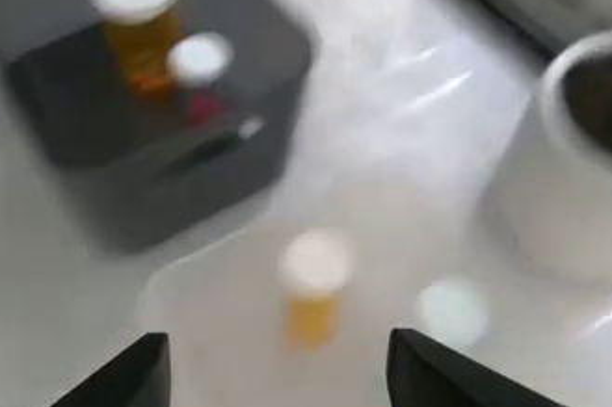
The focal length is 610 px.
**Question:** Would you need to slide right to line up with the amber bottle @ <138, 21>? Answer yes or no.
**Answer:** No.

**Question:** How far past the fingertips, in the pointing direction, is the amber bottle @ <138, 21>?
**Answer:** 242 mm.

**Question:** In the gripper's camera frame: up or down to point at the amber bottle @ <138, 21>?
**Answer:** Up.

